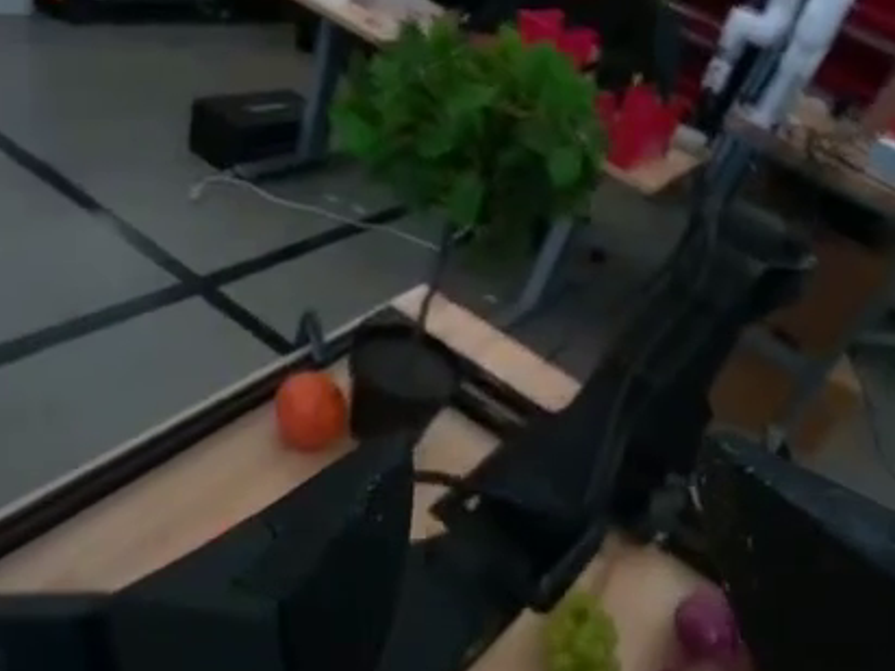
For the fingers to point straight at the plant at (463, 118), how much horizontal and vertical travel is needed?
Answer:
Just 38 mm to the left and 36 mm up.
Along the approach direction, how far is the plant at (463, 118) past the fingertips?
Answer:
The plant at (463, 118) is 442 mm ahead.
